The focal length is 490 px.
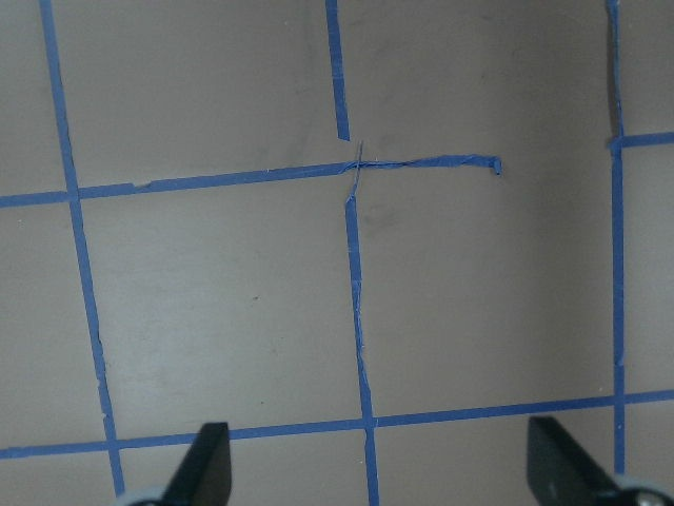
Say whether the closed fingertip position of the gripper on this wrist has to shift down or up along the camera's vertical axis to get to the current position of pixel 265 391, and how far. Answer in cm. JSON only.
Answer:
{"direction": "down", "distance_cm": 7.1}

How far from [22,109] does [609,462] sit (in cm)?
63.0

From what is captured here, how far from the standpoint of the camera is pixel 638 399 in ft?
1.514

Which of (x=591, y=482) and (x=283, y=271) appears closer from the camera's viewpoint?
(x=591, y=482)

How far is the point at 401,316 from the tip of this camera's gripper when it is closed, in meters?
0.293

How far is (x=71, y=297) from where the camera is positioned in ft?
1.466

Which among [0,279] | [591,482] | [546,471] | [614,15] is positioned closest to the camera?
[591,482]

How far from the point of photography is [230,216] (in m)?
0.438

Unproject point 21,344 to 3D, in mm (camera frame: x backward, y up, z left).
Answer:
(-452, -83, 294)

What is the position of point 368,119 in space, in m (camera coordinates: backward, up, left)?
(-0.426, 0.118, -0.026)

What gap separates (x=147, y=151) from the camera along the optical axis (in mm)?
429

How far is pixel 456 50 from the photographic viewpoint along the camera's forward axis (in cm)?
41.9

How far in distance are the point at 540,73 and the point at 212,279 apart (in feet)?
1.120

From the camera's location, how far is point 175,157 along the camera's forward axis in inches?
16.94

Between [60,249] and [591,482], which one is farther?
[60,249]

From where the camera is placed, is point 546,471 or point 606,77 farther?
point 606,77

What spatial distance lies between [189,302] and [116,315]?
0.069 metres

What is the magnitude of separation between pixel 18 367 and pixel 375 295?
34.0 centimetres

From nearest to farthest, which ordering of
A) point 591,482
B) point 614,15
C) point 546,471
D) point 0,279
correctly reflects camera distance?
point 591,482, point 546,471, point 614,15, point 0,279

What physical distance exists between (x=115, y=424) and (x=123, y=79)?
0.316 m

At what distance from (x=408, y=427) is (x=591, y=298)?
208 millimetres

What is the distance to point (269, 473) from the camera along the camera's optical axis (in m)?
0.471

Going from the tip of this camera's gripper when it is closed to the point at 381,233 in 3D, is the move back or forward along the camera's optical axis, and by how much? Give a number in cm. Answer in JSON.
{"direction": "forward", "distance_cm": 28.0}

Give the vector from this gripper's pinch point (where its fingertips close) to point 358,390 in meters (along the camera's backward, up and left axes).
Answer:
(-0.299, -0.070, -0.007)

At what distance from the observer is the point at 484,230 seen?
0.440m

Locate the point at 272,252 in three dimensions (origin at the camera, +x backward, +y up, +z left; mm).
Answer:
(-442, 2, 60)

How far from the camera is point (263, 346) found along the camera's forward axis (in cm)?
45.4
